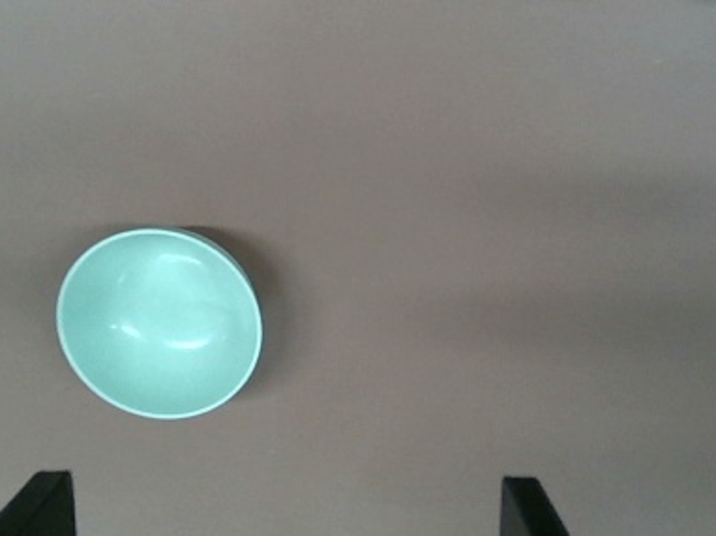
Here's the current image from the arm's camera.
(1) What's the minimum gripper opening that fits around the green bowl (centimeters)? Tell me briefly.
Solution: roughly 13.6 centimeters
